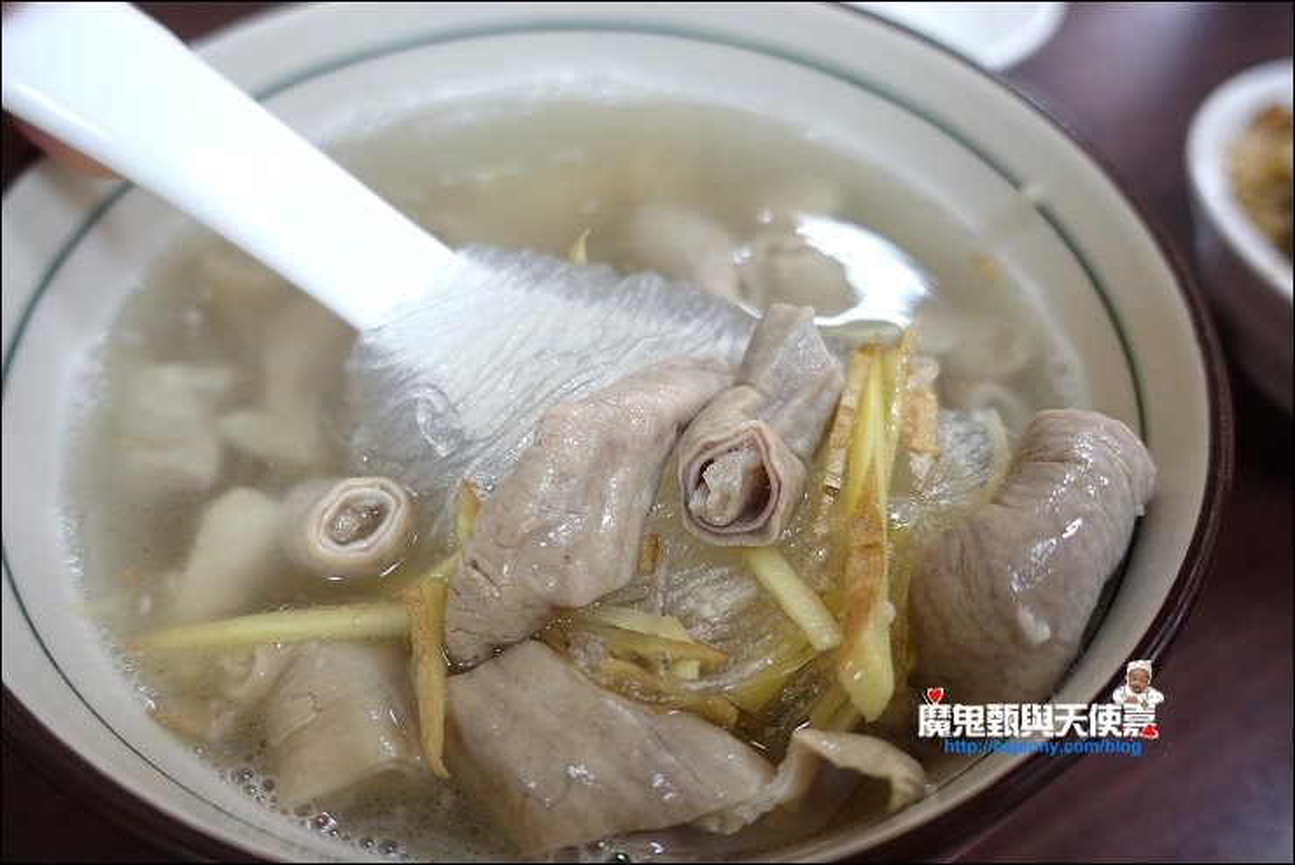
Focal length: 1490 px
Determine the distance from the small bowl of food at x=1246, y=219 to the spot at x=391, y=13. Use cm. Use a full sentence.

From the small bowl of food at x=1246, y=219 to the spot at x=391, y=13 it is 15.1 centimeters.

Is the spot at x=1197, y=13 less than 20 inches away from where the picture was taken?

yes

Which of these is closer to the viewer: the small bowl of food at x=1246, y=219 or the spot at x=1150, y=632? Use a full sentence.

The nearer to the camera, of the small bowl of food at x=1246, y=219 and the spot at x=1150, y=632, is the spot at x=1150, y=632.

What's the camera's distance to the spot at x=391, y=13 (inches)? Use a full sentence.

The camera sees the spot at x=391, y=13 at a depth of 10.4 inches.

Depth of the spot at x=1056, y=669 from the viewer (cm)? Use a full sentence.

Measured from the camera, the spot at x=1056, y=669 is 17.9 centimeters away.

